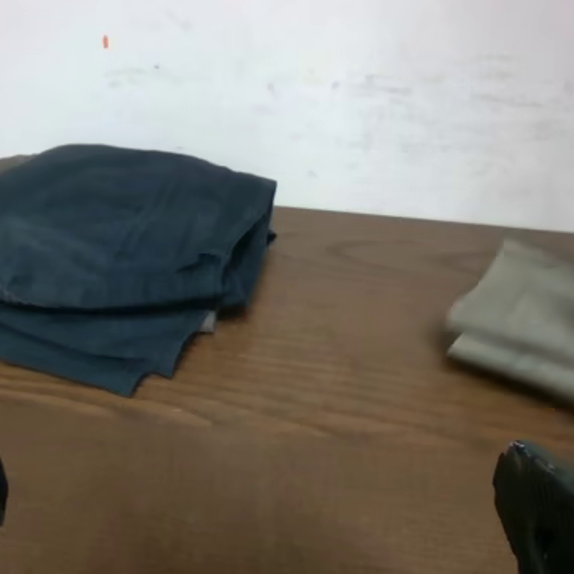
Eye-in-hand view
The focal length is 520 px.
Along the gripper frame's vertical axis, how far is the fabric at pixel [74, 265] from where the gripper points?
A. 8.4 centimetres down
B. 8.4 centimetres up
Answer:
A.
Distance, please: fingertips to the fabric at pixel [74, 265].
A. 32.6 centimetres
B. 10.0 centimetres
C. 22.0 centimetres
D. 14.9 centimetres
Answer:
A.
